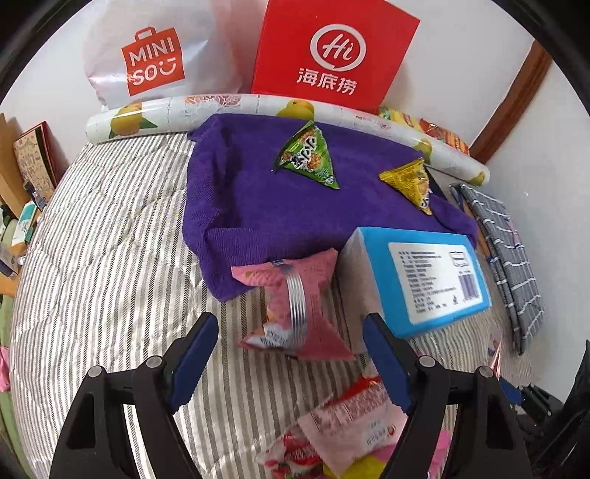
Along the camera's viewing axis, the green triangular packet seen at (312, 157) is 24 cm out.
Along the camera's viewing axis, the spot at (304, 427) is 10 cm out.
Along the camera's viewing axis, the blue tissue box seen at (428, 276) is 15 cm out.
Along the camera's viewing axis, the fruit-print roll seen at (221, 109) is 25 cm out.
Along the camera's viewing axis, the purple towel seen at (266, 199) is 23 cm out.
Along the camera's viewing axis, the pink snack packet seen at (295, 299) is 13 cm out.
